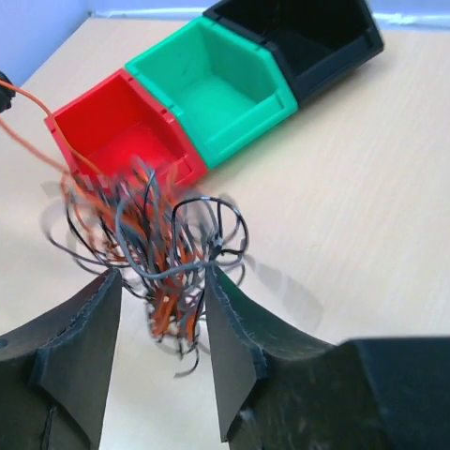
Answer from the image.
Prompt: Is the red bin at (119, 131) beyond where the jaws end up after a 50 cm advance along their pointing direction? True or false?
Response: false

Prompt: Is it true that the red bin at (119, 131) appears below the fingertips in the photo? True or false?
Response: false

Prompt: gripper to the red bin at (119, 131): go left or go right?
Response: left

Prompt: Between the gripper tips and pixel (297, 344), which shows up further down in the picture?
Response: pixel (297, 344)

